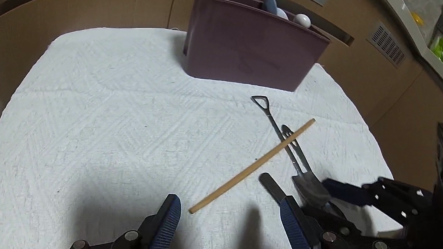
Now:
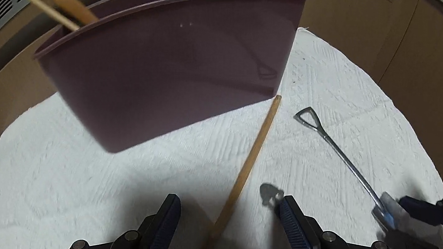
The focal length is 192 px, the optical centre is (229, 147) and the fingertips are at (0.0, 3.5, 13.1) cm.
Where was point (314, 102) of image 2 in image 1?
[316, 105]
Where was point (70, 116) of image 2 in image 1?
[154, 46]
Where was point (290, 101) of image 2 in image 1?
[302, 97]
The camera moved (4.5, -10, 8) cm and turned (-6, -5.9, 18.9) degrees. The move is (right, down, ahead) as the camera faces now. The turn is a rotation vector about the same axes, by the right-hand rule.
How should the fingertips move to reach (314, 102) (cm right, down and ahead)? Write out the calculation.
Same point in image 1: (316, 105)
Lens distortion: too large to triangulate
Estimated depth ≈ 18.4 cm
Right of the camera ≈ 9.0 cm
Down from the camera ≈ -4.8 cm
From the fingertips = (right, down, depth) - fingertips = (9.0, -4.8, 18.4) - (0.0, 3.5, 13.1) = (9.0, -8.3, 5.3) cm
Is that point where the fingertips would close? no
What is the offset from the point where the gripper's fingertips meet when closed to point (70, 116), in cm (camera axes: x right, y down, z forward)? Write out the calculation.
Same point in image 1: (154, 46)
Lens distortion: too large to triangulate
Estimated depth ≈ 16.1 cm
Right of the camera ≈ -18.4 cm
Down from the camera ≈ -3.6 cm
From the fingertips = (right, down, depth) - fingertips = (-18.4, -3.6, 16.1) - (0.0, 3.5, 13.1) = (-18.4, -7.1, 3.0) cm
Is that point where the fingertips would close? no
